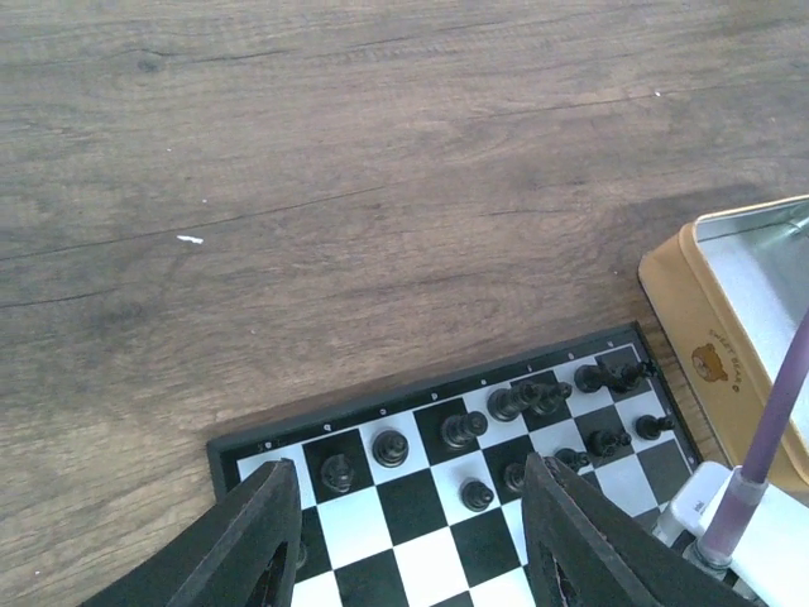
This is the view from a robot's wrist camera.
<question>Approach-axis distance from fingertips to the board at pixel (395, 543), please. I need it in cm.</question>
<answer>10.7</answer>
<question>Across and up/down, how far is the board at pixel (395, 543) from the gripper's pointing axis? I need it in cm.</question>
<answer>left by 0.8 / down by 14.4</answer>
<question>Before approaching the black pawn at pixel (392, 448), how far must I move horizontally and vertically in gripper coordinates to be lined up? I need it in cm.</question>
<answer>left by 1.0 / down by 10.3</answer>
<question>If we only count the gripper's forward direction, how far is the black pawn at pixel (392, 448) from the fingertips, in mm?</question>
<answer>131</answer>
